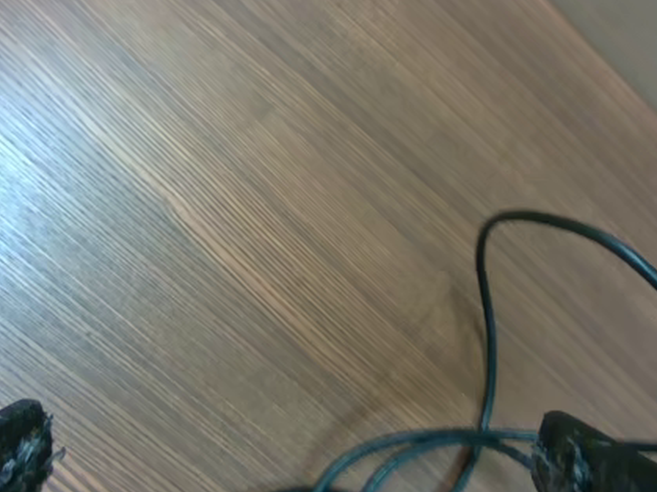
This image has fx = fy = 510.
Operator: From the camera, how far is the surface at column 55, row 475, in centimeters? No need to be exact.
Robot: I'd estimate 23 centimeters.
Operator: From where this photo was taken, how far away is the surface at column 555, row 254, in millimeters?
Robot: About 381 millimeters.
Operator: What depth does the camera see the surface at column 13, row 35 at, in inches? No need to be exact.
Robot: 11 inches or so.
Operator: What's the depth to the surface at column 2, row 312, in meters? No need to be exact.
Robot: Maybe 0.23 meters.
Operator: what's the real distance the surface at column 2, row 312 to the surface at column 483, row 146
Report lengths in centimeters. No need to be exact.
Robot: approx 33 centimeters
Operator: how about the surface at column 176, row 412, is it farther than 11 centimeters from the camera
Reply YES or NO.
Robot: YES.
